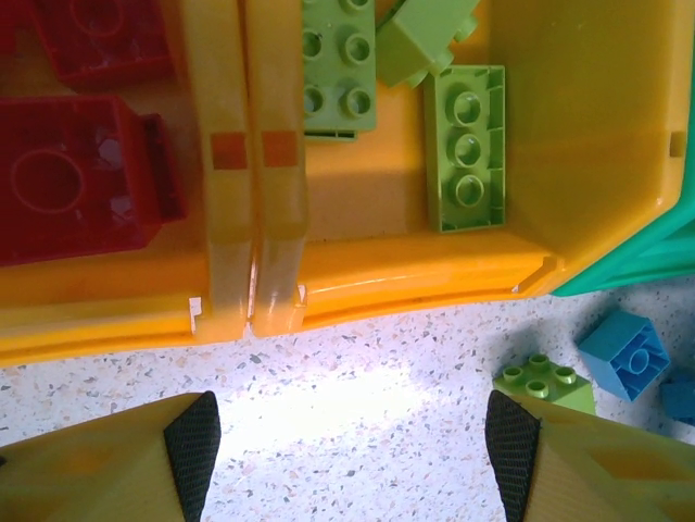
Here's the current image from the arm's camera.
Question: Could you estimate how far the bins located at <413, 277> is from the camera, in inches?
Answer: 5 inches

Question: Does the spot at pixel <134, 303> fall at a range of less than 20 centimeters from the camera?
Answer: yes

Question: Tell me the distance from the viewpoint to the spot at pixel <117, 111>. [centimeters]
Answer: 8 centimeters

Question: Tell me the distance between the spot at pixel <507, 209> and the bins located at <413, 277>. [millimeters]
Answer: 65 millimeters

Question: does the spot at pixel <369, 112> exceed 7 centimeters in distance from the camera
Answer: yes

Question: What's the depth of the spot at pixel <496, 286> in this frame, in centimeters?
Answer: 16 centimeters

